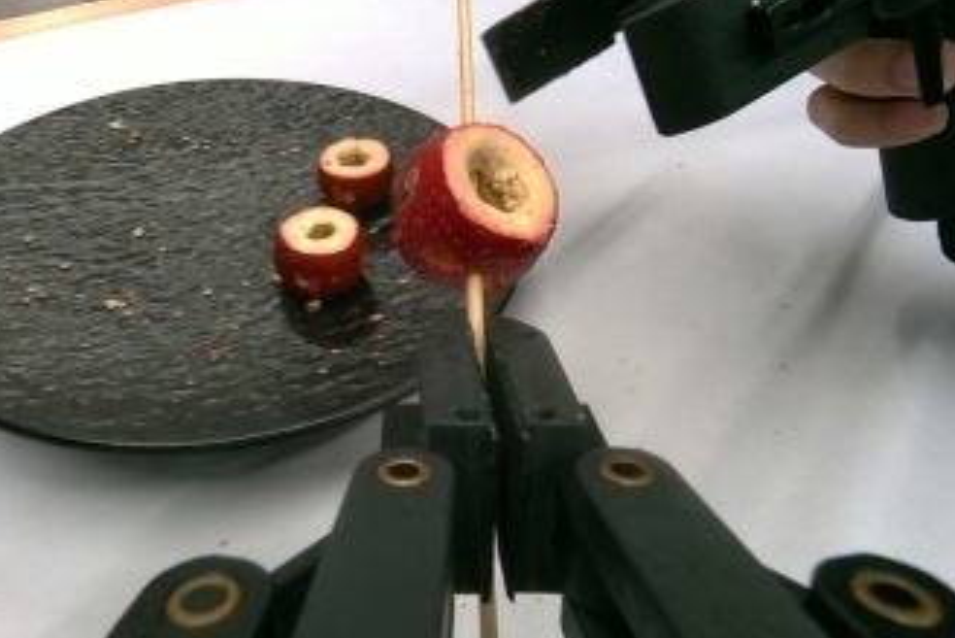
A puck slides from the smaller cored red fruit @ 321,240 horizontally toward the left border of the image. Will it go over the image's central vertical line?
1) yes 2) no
2

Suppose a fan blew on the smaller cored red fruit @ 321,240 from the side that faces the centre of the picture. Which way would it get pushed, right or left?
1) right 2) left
2

